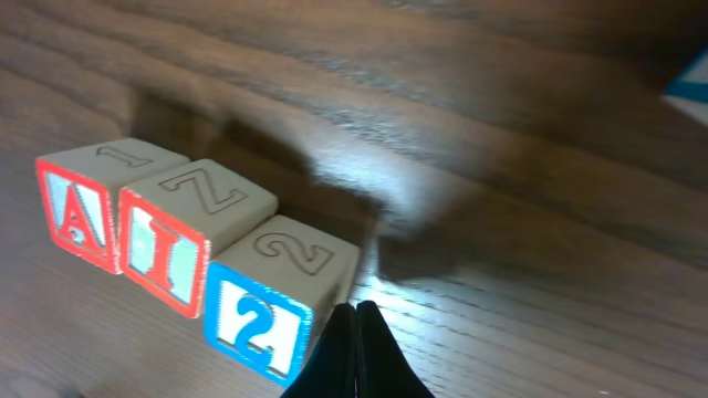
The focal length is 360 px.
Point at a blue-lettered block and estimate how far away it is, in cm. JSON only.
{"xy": [281, 275], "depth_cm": 8.7}
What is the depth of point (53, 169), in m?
0.100
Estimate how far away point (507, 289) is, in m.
0.092
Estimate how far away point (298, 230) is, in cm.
10.5
